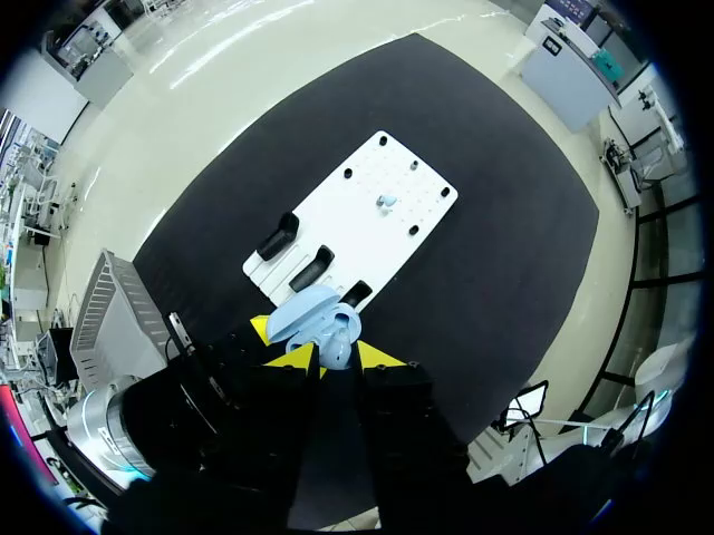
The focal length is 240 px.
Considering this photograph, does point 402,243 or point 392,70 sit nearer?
point 402,243

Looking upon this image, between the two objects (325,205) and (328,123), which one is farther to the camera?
(328,123)

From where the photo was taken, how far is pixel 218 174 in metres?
0.332

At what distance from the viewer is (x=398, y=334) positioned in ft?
0.988

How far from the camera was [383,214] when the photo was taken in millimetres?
314

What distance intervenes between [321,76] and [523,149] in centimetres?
43.3

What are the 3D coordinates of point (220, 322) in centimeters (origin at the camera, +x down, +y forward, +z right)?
(9.1, 30.4, -18.1)

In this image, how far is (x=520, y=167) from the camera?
333 millimetres

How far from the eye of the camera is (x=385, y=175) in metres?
0.320

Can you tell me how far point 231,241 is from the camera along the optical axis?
31.8 centimetres

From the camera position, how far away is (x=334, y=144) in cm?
33.4

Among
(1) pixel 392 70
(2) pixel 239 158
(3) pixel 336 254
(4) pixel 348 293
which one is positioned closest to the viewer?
(4) pixel 348 293

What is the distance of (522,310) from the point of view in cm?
30.3

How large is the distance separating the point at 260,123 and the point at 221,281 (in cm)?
27.4

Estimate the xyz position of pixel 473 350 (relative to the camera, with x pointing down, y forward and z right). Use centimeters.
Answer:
(13.6, 29.7, 19.4)

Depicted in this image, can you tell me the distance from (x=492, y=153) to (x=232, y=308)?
505mm

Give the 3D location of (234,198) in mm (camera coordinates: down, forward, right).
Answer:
(-94, 326, -166)

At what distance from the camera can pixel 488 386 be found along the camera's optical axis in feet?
0.951

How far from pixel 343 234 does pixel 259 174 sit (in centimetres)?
16.3

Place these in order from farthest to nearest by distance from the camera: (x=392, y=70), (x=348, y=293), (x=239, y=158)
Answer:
(x=392, y=70) → (x=239, y=158) → (x=348, y=293)

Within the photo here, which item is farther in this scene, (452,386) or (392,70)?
(392,70)

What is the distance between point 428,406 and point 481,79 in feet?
2.090

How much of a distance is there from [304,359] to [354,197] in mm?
259
